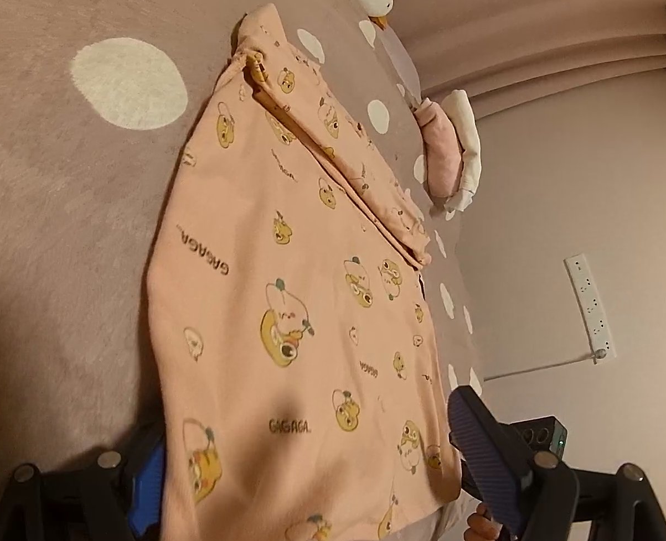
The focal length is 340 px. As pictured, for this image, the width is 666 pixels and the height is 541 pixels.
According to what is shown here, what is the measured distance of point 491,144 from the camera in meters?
1.440

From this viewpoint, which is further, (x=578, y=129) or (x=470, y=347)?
(x=578, y=129)

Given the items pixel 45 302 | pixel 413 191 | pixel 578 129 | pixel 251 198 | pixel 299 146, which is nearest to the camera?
pixel 45 302

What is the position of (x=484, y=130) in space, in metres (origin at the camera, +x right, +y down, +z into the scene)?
(0.755, -0.715, 1.489)

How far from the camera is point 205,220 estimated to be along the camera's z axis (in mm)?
140

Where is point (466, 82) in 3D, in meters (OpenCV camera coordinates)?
(0.632, -0.912, 1.363)

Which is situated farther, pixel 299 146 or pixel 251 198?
pixel 299 146

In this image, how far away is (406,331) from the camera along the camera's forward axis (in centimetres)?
33.7

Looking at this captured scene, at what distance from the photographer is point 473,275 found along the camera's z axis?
1.263 m

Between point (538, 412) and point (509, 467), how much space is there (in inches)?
46.73

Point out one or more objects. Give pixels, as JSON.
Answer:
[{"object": "bed", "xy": [27, 214]}]

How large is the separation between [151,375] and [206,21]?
25.5 cm

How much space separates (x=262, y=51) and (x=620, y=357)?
4.327ft

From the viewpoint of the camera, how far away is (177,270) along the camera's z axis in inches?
4.66

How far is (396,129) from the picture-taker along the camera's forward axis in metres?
0.625

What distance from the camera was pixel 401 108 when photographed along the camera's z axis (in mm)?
639

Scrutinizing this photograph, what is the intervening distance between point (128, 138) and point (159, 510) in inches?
5.43

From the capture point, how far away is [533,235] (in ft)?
3.915
